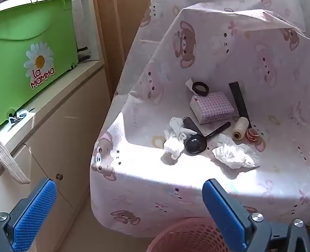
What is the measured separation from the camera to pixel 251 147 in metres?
0.27

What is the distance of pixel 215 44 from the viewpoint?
0.956ft

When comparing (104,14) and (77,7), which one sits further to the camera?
(104,14)

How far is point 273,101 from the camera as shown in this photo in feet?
1.06

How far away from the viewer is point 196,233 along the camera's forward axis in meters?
0.40

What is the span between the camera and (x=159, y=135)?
297 millimetres

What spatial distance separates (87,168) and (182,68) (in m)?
0.48

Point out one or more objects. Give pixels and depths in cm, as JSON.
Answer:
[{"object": "pink bear-print cloth", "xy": [271, 98], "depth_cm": 32.3}, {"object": "green box", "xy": [16, 58], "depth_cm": 28.0}]

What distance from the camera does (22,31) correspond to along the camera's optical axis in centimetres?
26.9

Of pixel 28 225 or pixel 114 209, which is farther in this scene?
pixel 114 209

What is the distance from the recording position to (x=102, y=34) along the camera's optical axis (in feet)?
2.24

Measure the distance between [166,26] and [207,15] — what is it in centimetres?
13.7

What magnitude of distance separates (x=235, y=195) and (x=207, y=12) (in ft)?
1.05

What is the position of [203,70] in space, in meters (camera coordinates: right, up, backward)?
(0.102, 0.112, -0.335)

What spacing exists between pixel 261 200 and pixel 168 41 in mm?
320

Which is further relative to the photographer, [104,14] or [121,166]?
[104,14]

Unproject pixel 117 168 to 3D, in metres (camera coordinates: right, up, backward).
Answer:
(-0.053, -0.061, -0.241)

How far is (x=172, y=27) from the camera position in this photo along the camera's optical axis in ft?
1.02
